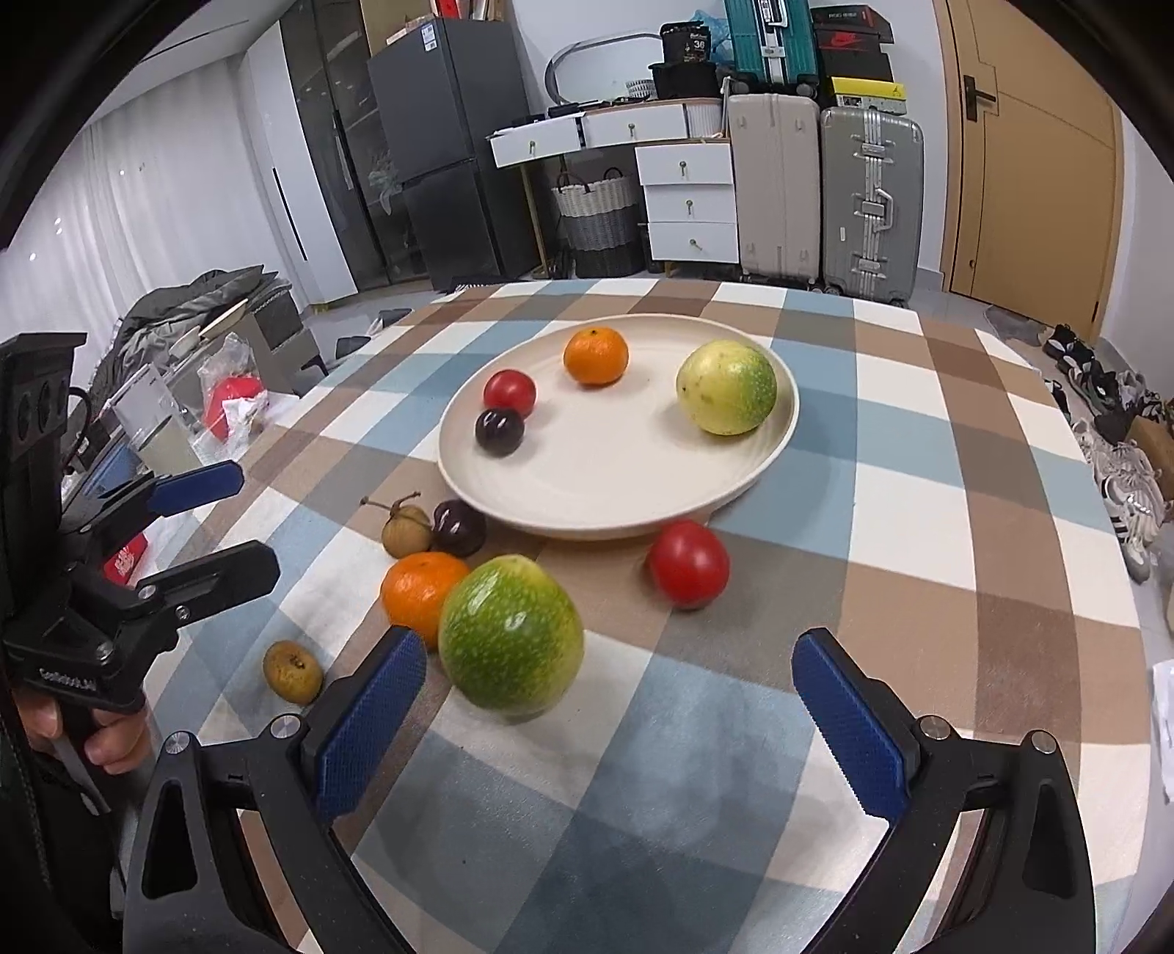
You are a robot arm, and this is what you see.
Input: Give a pixel on a brown longan, and its distance along the optical axis in inches.
Output: (292,670), 6.2 in
Input: Where in the image can you see the tablecloth?
Output: (918,514)
Input: Give a pixel on an orange, and its distance along the optical axis in inches.
Output: (423,595), 6.6 in
